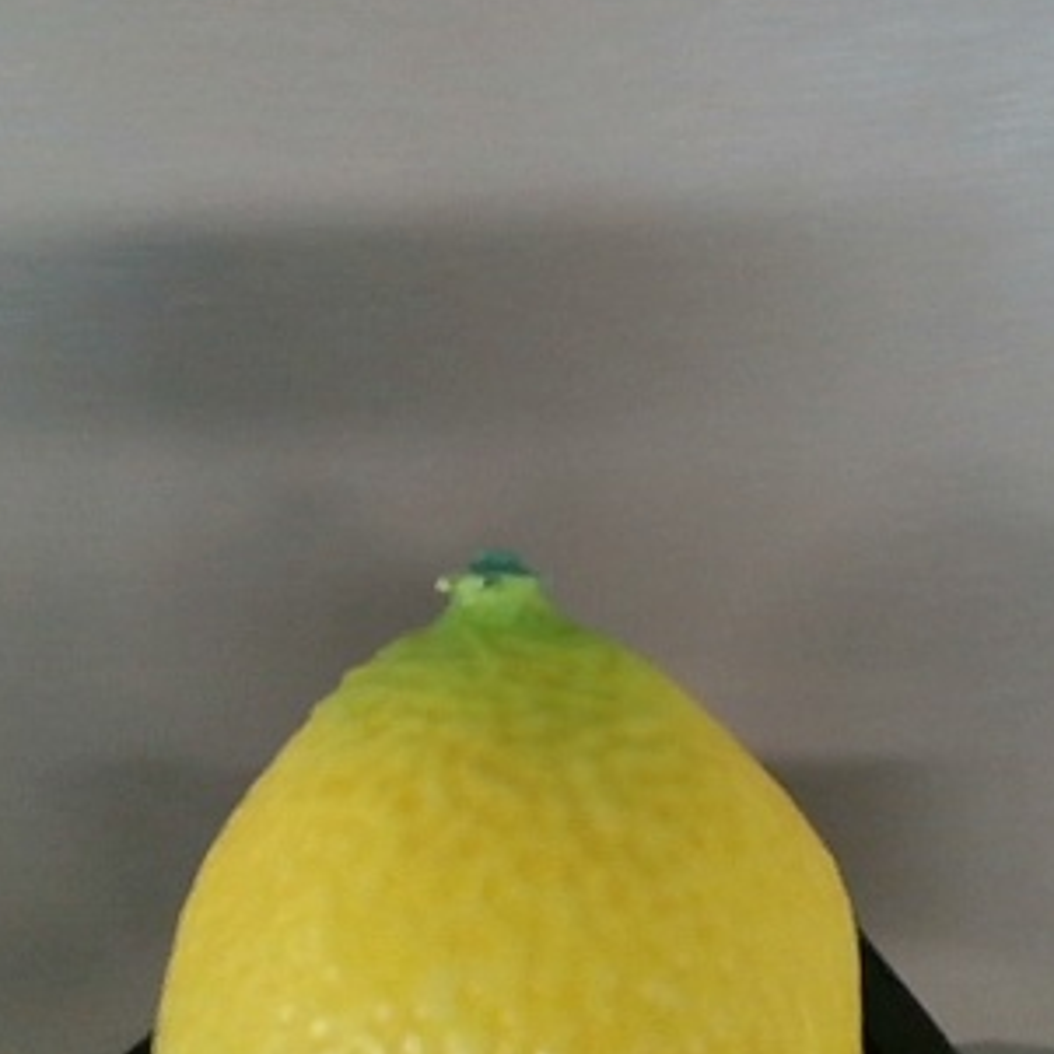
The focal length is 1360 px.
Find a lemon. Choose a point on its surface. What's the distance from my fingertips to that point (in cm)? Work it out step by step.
Where the fingertips would meet: at (569, 947), depth ≈ 16.4 cm
Lemon: at (505, 1024), depth ≈ 8.9 cm
Ahead = object depth − fingertip depth = 8.9 − 16.4 = -7.5 cm
Right of the fingertips ≈ 0.1 cm
Down from the fingertips ≈ -2.2 cm
Total distance = √(ahead² + right² + down²) = √((-7.5)² + 0.1² + (-2.2)²) = 7.8 cm
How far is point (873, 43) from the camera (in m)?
0.180
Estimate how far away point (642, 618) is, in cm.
19.7
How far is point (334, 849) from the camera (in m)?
0.100
